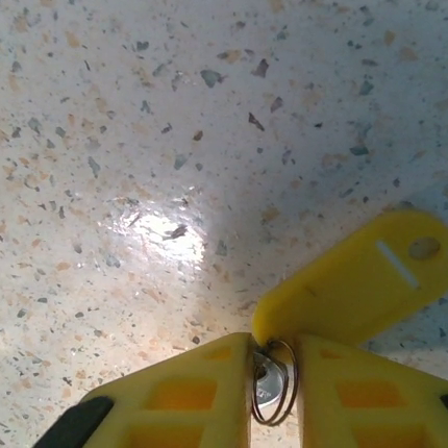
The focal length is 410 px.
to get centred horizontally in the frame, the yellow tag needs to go left.
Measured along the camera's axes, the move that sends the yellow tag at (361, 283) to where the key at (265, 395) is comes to 2.0 cm left, 2.9 cm down and 1.2 cm forward.
